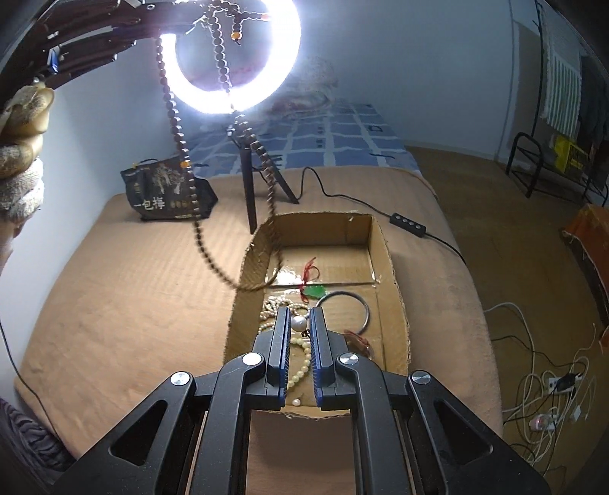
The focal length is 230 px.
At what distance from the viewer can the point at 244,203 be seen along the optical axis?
1.637ft

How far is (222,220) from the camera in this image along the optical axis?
0.47 meters

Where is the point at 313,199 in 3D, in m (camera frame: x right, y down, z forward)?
(0.028, -0.112, 0.480)

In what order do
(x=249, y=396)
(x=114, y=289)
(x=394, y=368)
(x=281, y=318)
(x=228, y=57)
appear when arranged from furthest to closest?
(x=114, y=289) → (x=228, y=57) → (x=394, y=368) → (x=281, y=318) → (x=249, y=396)

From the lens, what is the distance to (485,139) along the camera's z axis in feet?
4.03

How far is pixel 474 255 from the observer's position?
2.397 ft

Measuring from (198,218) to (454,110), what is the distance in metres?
1.76

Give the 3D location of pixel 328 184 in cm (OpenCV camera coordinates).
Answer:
(6.5, -15.6, 51.6)

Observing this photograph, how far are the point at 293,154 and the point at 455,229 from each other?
731 millimetres

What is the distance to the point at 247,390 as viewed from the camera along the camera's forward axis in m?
0.07

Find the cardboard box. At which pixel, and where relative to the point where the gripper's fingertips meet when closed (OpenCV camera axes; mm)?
(388, 266), offset (104, -20, 137)

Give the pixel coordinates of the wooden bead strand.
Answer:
(213,262)

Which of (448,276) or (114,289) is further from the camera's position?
(114,289)

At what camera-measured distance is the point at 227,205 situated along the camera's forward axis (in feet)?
1.65

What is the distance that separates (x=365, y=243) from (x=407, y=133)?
1.49 meters

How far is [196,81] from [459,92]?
1707 millimetres

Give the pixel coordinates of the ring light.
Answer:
[289,57]

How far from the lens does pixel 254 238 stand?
12.35 inches

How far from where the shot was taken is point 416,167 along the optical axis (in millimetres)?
566

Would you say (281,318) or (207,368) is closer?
(281,318)
